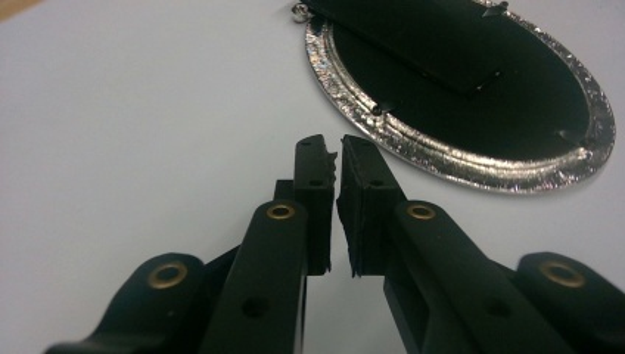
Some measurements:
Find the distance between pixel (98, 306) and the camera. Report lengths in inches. 5.0 in
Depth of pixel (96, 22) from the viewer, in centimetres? 21.6 cm
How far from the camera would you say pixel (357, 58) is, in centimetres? 17.9 cm
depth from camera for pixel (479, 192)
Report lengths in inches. 5.7 in
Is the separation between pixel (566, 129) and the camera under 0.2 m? yep
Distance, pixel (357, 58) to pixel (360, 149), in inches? 3.9 in
